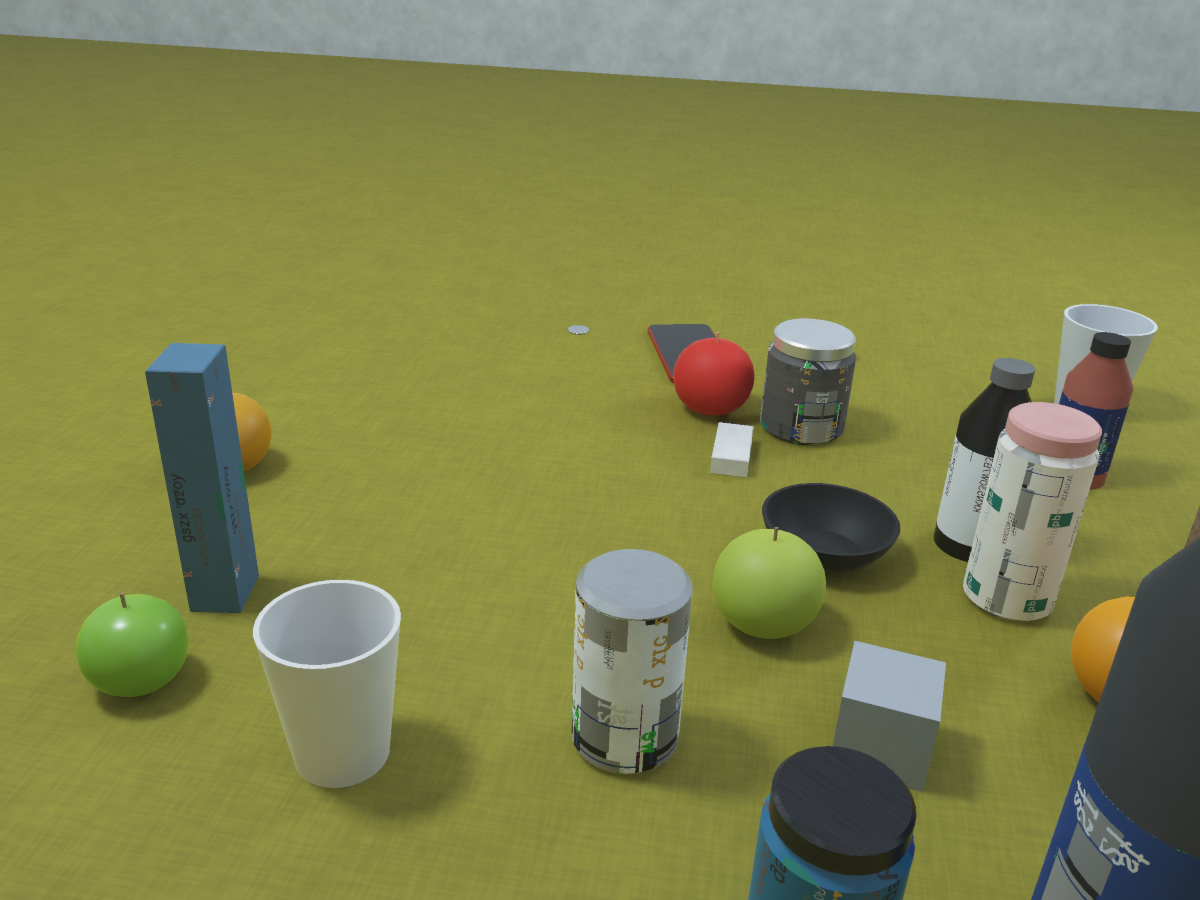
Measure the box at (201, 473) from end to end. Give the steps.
Physical span ≈ 19.4 cm
Endpoints: (183, 343), (222, 612)
Span in pixels = √((222 - 183)² + (612 - 343)²) = 272 px
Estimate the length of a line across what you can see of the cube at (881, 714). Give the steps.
Physical span ≈ 5.5 cm
Endpoints: (840, 705), (938, 728)
Span in pixels = √((938 - 840)² + (728 - 705)²) = 101 px
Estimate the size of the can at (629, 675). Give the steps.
Physical span ≈ 13.3 cm
Endpoints: (624, 773), (636, 549)
Span in pixels = √((636 - 624)² + (773 - 549)²) = 224 px
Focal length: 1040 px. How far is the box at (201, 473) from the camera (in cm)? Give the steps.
Depth = focal length × physical span / span in pixels = 1040 × 19.4 / 272 = 74.2 cm
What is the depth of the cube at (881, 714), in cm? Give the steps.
Depth = focal length × physical span / span in pixels = 1040 × 5.5 / 101 = 56.6 cm
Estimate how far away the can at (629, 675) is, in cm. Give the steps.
Depth = focal length × physical span / span in pixels = 1040 × 13.3 / 224 = 61.8 cm
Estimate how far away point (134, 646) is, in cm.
63.1
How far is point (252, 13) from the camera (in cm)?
310.9
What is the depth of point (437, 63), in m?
3.062
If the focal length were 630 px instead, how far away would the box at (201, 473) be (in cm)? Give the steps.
Depth = focal length × physical span / span in pixels = 630 × 19.4 / 272 = 44.9 cm
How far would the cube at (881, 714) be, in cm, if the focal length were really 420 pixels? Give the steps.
Depth = focal length × physical span / span in pixels = 420 × 5.5 / 101 = 22.9 cm
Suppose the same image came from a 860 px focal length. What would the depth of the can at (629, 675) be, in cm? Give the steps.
Depth = focal length × physical span / span in pixels = 860 × 13.3 / 224 = 51.1 cm
